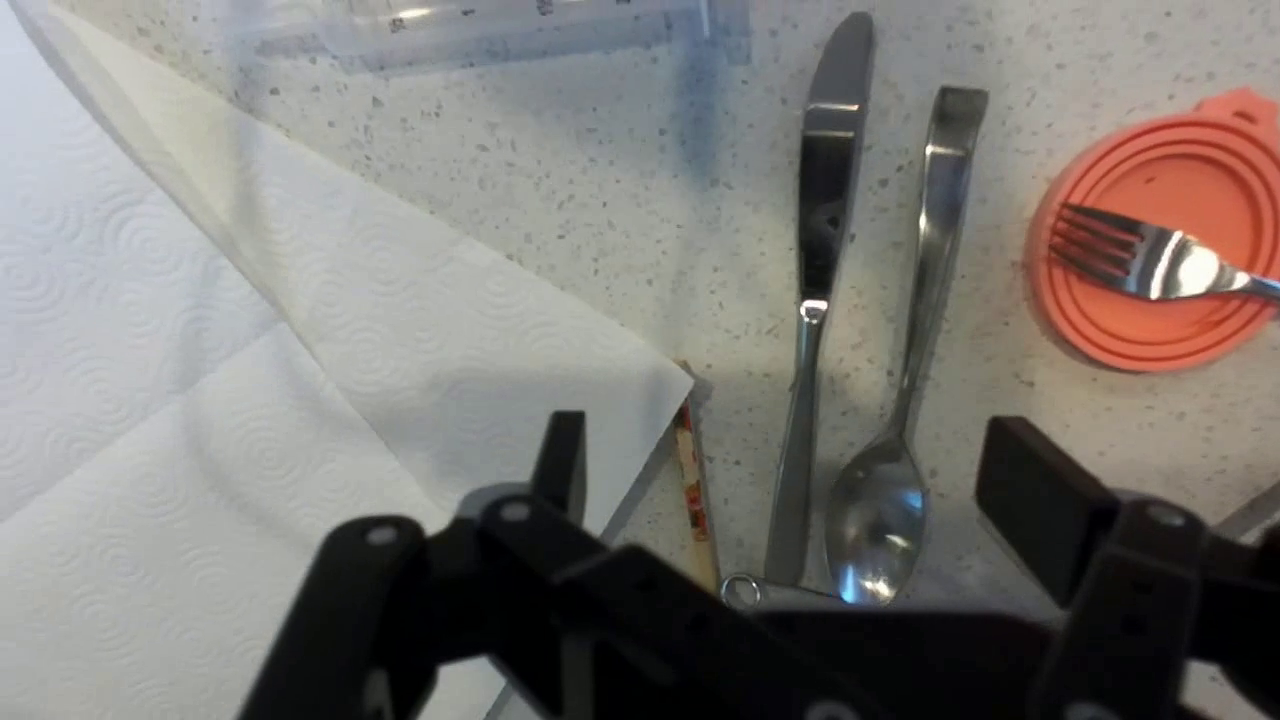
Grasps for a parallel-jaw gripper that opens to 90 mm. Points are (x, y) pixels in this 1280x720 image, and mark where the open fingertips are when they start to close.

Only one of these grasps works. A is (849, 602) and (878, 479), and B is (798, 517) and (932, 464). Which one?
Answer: B

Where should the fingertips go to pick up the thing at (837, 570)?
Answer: [[800, 480], [946, 483]]

